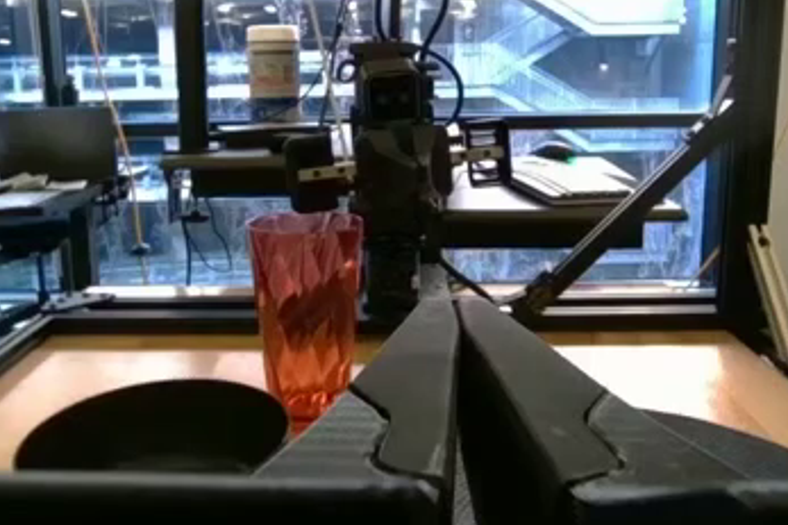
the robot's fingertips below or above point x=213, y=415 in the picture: above
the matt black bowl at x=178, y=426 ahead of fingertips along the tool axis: 327 mm
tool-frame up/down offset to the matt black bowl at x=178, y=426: 261 mm down
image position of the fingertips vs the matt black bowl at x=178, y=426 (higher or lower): higher
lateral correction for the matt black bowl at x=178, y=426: 150 mm left
